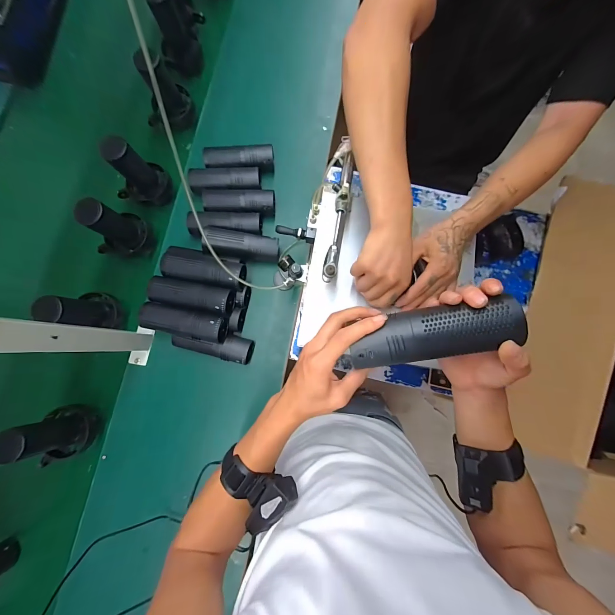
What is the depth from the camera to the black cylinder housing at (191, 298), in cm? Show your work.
Edge pixels: (147, 287), (234, 304)
Real span across the line of sight ≈ 17.9 cm
Span in pixels = √((234 - 147)² + (304 - 287)²) = 89 px
Focal length ≈ 270 px
Distance = focal length · real span / span in pixels = 270 · 17.9 / 89 = 54.3 cm
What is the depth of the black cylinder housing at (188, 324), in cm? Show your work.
Edge pixels: (139, 313), (227, 332)
Real span across the line of sight ≈ 18.1 cm
Span in pixels = √((227 - 139)² + (332 - 313)²) = 90 px
Distance = focal length · real span / span in pixels = 270 · 18.1 / 90 = 54.3 cm
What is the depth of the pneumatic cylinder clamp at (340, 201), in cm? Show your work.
Edge pixels: (343, 138), (334, 277)
Real span across the line of sight ≈ 23.2 cm
Span in pixels = √((343 - 334)² + (277 - 138)²) = 139 px
Distance = focal length · real span / span in pixels = 270 · 23.2 / 139 = 45.1 cm
